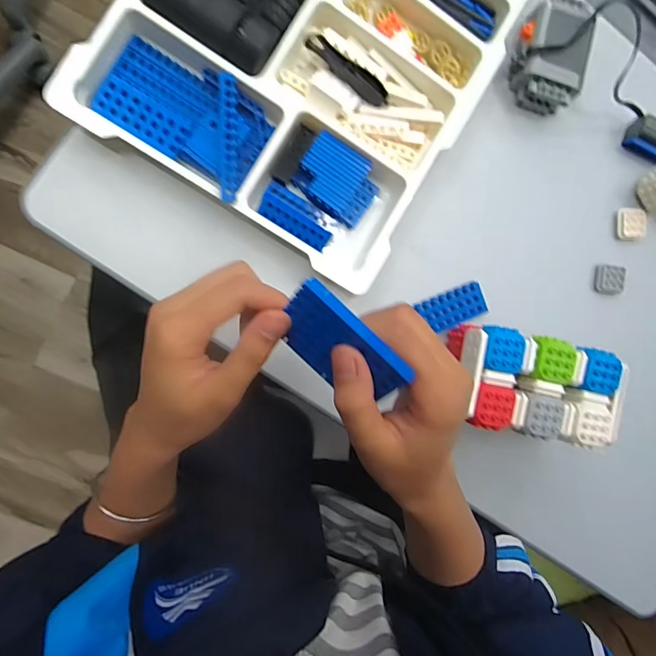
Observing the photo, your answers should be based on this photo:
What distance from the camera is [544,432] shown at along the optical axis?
0.324 meters

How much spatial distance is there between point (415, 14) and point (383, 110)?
8.6cm

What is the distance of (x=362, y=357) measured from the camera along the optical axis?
212mm

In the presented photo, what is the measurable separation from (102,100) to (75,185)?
0.066 meters

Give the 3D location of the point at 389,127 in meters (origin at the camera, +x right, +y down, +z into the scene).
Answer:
(0.050, -0.162, 0.350)

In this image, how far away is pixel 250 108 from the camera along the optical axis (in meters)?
0.329

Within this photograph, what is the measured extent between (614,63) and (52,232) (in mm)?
485

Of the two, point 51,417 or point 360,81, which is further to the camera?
point 51,417

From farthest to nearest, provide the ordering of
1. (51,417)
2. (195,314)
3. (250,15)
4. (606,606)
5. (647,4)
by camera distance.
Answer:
1. (51,417)
2. (606,606)
3. (647,4)
4. (250,15)
5. (195,314)

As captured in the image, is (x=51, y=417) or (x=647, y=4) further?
(x=51, y=417)

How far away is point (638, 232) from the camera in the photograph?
405mm

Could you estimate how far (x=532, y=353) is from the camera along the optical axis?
32.5 centimetres

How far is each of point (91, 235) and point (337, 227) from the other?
0.195 m

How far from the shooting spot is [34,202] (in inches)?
13.04

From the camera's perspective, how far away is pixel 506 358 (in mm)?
319

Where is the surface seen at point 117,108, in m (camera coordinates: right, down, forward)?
(-0.156, -0.163, 0.322)

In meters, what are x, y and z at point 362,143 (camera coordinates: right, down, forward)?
(0.028, -0.148, 0.349)

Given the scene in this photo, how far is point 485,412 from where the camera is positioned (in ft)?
1.041

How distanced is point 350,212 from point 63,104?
22.2 cm

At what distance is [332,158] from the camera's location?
1.144 ft

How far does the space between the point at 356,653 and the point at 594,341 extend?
597 mm

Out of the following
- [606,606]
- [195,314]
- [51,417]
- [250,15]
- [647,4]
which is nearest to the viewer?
[195,314]
